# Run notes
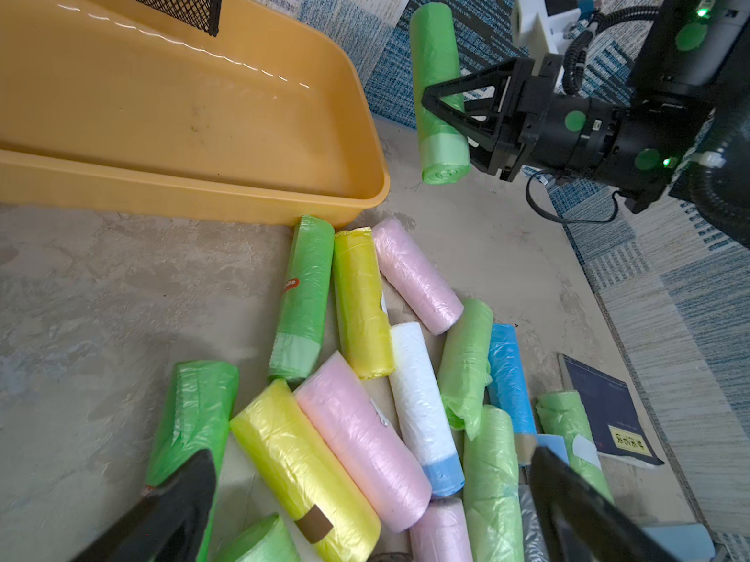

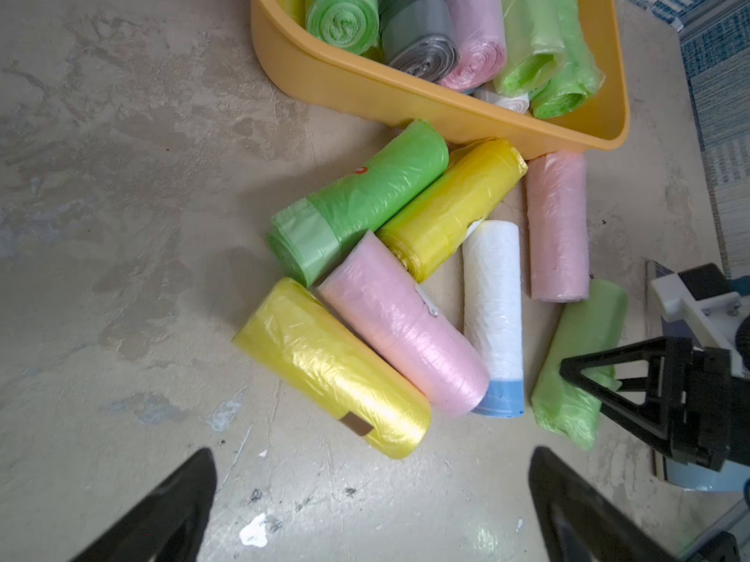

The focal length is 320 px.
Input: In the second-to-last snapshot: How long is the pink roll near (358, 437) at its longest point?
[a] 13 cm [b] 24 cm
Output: a
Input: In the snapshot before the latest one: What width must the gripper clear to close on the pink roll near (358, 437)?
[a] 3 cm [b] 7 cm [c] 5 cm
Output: c
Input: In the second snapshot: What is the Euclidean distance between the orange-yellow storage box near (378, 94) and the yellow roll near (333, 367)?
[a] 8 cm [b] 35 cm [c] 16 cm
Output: c
